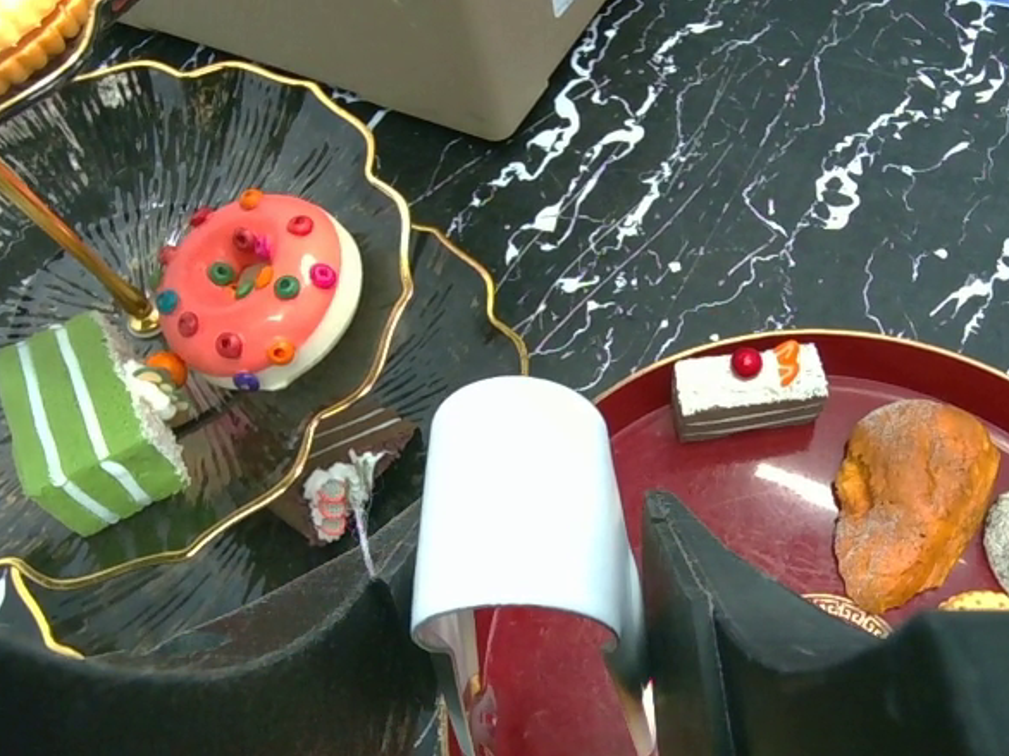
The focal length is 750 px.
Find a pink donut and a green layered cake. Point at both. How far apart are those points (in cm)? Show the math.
Pink donut: pixel (257, 300), depth: about 23.1 cm
Green layered cake: pixel (93, 445), depth: about 21.2 cm
Offset in the image plane: about 5.9 cm
Depth offset = 23.1 - 21.2 = 1.9 cm
Distance = sqrt(offset in the image plane^2 + depth offset^2) = sqrt(5.9^2 + 1.9^2) = 6.2 cm
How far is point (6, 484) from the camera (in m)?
0.230
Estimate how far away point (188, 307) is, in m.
0.234
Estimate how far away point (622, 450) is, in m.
0.351
